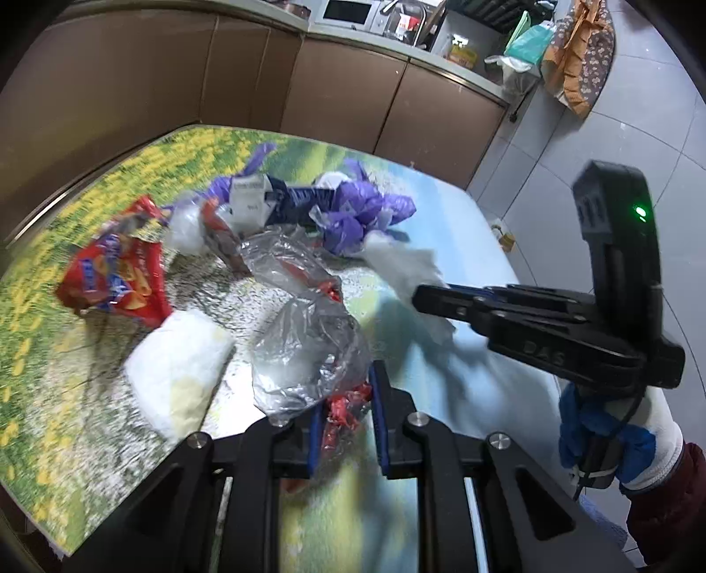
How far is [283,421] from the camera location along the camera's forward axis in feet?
0.250

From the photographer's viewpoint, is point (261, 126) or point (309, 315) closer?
point (309, 315)

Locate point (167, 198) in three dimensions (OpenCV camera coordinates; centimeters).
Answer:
(-19.6, -10.5, 22.8)

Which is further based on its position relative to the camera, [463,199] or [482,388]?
[463,199]

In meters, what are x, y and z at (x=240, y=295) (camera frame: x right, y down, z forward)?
(-0.076, 0.000, 0.177)

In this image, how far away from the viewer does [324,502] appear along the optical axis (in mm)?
107

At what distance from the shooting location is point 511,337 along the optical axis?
10.1 cm

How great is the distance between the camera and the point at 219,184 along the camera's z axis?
0.213 meters

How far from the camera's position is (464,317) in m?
0.141

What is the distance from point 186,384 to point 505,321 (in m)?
0.157

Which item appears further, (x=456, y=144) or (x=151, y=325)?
(x=456, y=144)

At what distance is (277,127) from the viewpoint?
3.353ft

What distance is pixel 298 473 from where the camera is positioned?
6.5 centimetres

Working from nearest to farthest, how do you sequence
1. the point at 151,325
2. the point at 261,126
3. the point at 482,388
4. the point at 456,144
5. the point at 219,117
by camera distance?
1. the point at 151,325
2. the point at 482,388
3. the point at 219,117
4. the point at 261,126
5. the point at 456,144

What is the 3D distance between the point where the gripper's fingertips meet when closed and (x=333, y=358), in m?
0.032

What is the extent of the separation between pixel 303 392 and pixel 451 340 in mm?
150

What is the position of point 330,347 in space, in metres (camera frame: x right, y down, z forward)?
(-0.007, 0.020, 0.102)

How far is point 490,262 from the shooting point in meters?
0.313

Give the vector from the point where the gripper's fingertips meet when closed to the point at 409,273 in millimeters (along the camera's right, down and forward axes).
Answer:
(36, -48, 28)

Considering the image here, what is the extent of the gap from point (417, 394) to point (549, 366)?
9.2 centimetres

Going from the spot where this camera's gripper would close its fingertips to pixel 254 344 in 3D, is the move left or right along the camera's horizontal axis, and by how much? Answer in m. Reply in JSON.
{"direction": "left", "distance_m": 0.058}

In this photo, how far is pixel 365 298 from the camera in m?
0.209

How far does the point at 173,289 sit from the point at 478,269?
308 millimetres

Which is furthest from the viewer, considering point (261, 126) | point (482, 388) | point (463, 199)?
point (261, 126)

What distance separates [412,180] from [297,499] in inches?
17.98

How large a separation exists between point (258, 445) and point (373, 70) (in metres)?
1.218

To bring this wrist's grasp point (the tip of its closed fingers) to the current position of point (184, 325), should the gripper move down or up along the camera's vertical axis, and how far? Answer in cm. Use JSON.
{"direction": "up", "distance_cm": 1.8}
